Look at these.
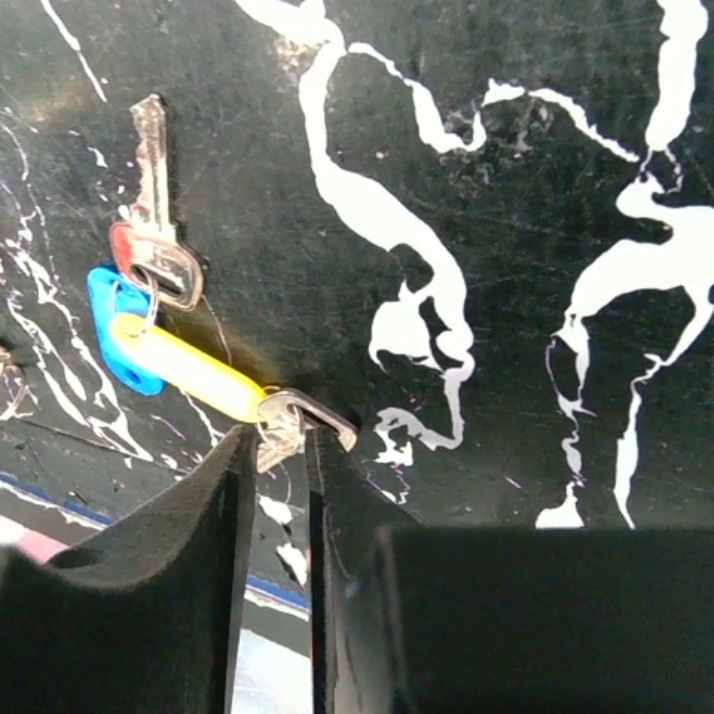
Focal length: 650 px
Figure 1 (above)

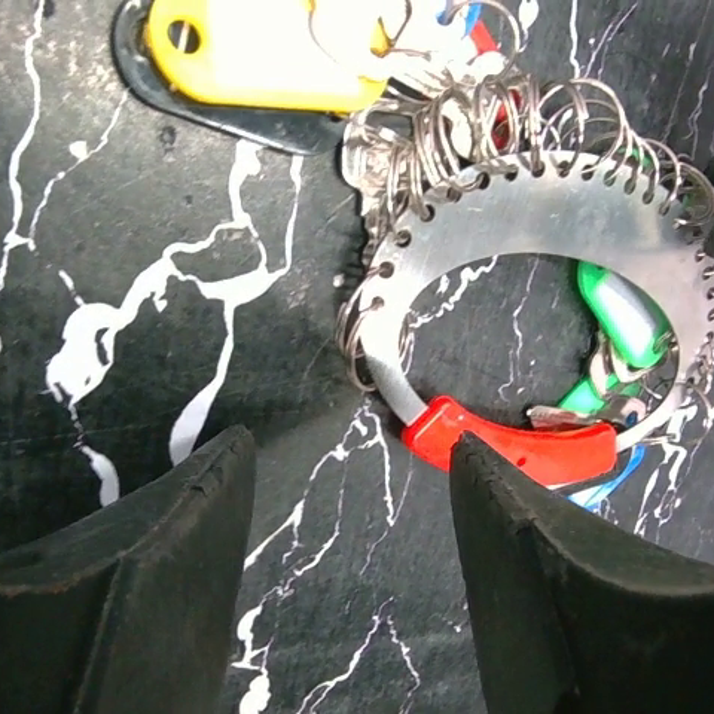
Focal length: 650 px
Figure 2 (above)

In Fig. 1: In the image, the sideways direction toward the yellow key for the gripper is left.
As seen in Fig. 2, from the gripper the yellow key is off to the left.
